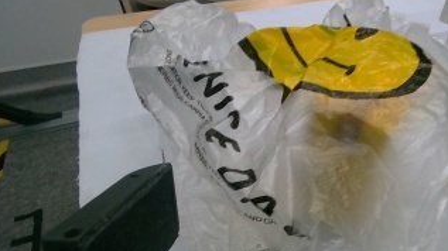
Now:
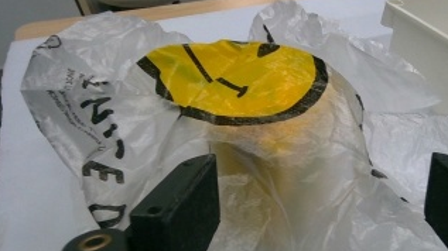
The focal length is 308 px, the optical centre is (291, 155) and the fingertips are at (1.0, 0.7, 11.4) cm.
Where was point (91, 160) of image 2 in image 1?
[209, 128]
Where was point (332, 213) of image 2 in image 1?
[446, 188]
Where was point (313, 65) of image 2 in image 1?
[412, 48]
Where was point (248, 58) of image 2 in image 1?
[345, 41]
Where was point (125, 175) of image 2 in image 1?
[239, 145]
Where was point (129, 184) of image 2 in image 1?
[245, 152]
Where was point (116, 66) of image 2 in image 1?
[201, 51]
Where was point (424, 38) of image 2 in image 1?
out of view
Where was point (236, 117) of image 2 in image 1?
[352, 92]
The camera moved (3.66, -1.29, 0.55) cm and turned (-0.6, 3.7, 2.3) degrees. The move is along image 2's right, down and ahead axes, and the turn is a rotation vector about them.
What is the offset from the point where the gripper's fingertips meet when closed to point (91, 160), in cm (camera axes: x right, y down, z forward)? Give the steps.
Same point in image 1: (209, 128)
Lens distortion: small
With the camera's turn undone = (209, 128) rotated by (0.6, -3.7, -2.3) degrees = (186, 128)
Shift in x = 186 − 91 = 95 px
Pixels from centre = 186 − 291 = -105 px
Depth = (focal length × move right − pixels from centre × move ahead) / shift = (308 × 3.66 − (-105) × 0.55) / 95 = (1127.28 − (-57.75)) / 95 = 1185.03 / 95 = 12.5 cm
Right of the camera = (x − centre x) × depth / focal length = (91 − 291) × 12.5 / 308 = -8.1 cm
Down from the camera = (y − centre y) × depth / focal length = (160 − 155) × 12.5 / 308 = 0.2 cm
From the fingertips = (right, down, depth) − fingertips = (-8.1, 0.2, 12.5) − (1.0, 0.7, 11.4) = (-9.1, -0.5, 1.1) cm
Between the fingers? no
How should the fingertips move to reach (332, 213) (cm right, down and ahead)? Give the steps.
Same point in image 1: (446, 188)
Lens distortion: small
With the camera's turn undone = (446, 188) rotated by (0.6, -3.7, -2.3) degrees = (423, 178)
Shift in x = 423 − 332 = 91 px
Pixels from centre = 423 − 291 = 132 px
Depth = (focal length × move right − pixels from centre × move ahead) / shift = (308 × 3.66 − 132 × 0.55) / 91 = (1127.28 − 72.6) / 91 = 1054.68 / 91 = 11.6 cm
Right of the camera = (x − centre x) × depth / focal length = (332 − 291) × 11.6 / 308 = 1.5 cm
Down from the camera = (y − centre y) × depth / focal length = (213 − 155) × 11.6 / 308 = 2.2 cm
From the fingertips = (right, down, depth) − fingertips = (1.5, 2.2, 11.6) − (1.0, 0.7, 11.4) = (0.5, 1.5, 0.2) cm
Between the fingers? maybe
